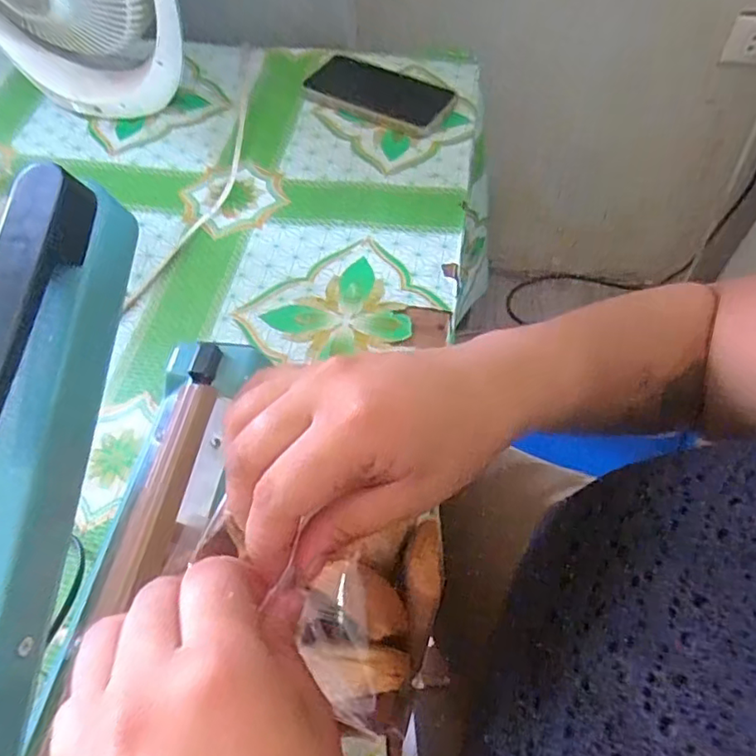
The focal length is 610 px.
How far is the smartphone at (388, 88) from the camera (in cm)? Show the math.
Opposite edges: (313, 72), (442, 114)
Actual size parallel to the image plane ≈ 15.0 cm
Apparent size = sqrt((442 - 313)^2 + (114 - 72)^2) = 136 px
Depth = focal length * actual size / apparent size = 610 * 15.0 / 136 = 67.3 cm
